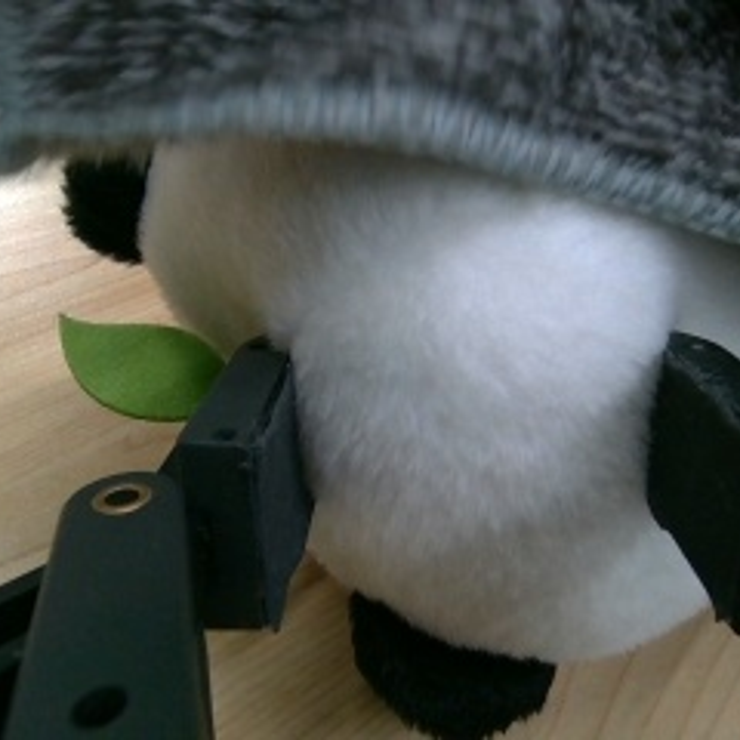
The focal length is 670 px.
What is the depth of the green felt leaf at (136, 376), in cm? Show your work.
Physical span ≈ 2.2 cm
Endpoints: (131, 413), (144, 325)
Apparent span = √((144 - 131)² + (413 - 325)²) = 89 px
Distance = focal length · physical span / apparent span = 670 · 2.2 / 89 = 16.6 cm
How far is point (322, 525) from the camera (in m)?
0.095
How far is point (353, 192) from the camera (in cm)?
7.9
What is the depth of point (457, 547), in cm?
8.6
